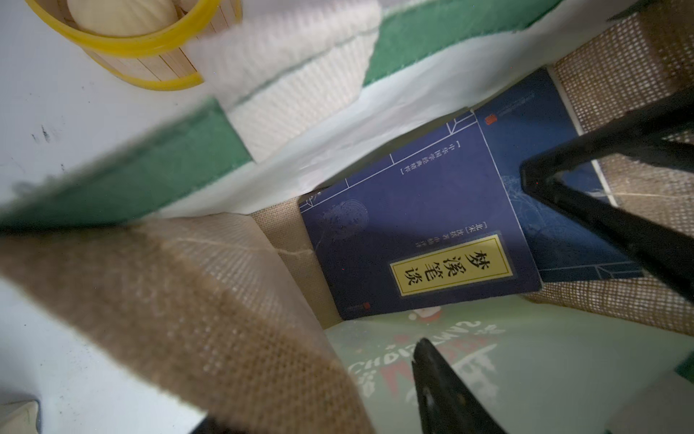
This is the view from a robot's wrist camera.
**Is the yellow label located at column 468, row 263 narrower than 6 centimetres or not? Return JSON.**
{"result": true}

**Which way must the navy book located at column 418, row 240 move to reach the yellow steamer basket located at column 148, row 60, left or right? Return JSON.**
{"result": "left"}

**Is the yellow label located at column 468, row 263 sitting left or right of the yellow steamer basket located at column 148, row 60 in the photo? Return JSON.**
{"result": "right"}

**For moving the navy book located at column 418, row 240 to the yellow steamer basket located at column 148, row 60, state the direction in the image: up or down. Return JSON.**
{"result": "up"}

